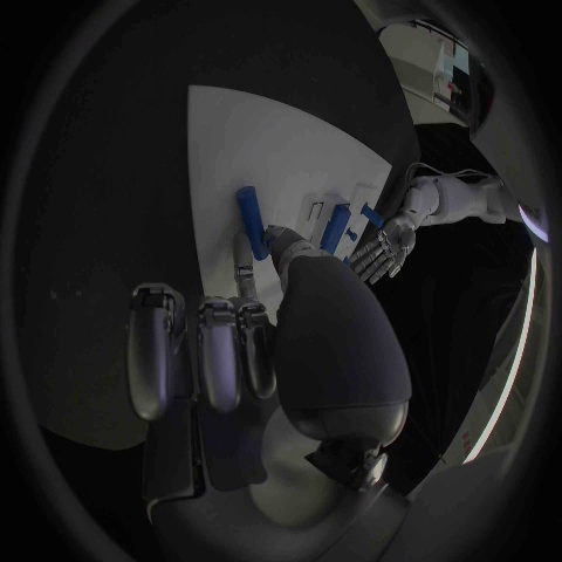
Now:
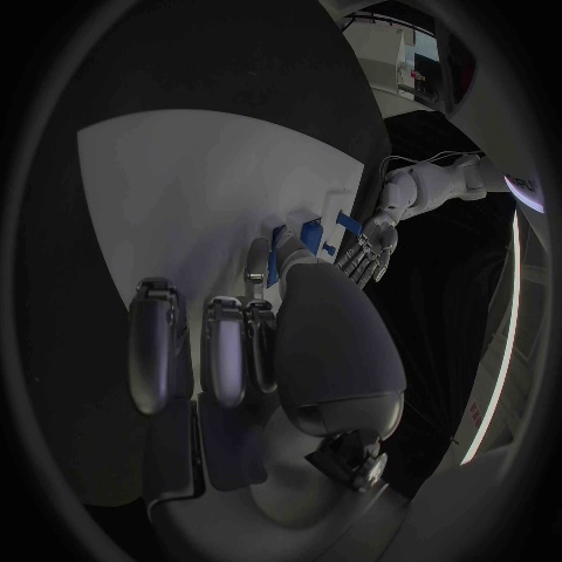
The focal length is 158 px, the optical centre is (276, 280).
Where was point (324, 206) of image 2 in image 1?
[353, 196]
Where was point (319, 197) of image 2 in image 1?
[348, 186]
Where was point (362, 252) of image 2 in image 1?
[380, 247]
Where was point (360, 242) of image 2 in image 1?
[379, 238]
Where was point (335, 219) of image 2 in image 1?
[360, 210]
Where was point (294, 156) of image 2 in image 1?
[334, 148]
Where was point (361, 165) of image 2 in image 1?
[389, 166]
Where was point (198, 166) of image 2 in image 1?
[267, 141]
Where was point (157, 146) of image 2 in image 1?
[241, 118]
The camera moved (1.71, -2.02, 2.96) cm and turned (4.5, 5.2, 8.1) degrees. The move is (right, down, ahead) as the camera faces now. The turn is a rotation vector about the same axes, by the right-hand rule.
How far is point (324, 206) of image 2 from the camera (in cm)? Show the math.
Match in image 1: (353, 196)
Lens distortion: too large to triangulate
Depth ≈ 21.5 cm
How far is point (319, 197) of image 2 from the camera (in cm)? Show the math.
Match in image 1: (348, 186)
Lens distortion: too large to triangulate
Depth ≈ 19.3 cm
